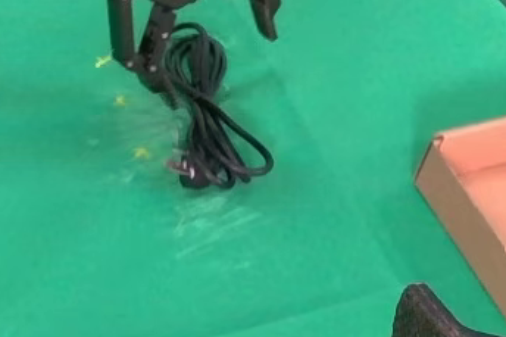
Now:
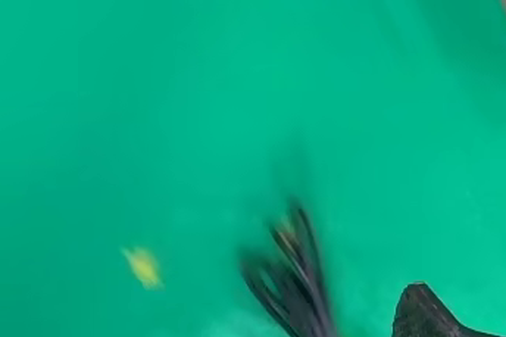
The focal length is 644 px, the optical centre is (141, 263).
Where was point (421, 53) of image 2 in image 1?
out of view
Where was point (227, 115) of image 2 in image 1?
out of view
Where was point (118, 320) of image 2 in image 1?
out of view
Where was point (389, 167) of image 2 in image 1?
out of view
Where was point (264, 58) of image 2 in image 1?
out of view
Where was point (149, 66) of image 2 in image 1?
out of view
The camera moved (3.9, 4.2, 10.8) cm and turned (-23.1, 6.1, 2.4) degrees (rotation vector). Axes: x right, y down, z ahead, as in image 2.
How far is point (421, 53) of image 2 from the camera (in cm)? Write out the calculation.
Same point in image 1: out of view, so can't triangulate
Estimated depth ≈ 31.9 cm
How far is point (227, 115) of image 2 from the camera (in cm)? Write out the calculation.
Same point in image 1: out of view, so can't triangulate
Estimated depth ≈ 30.0 cm
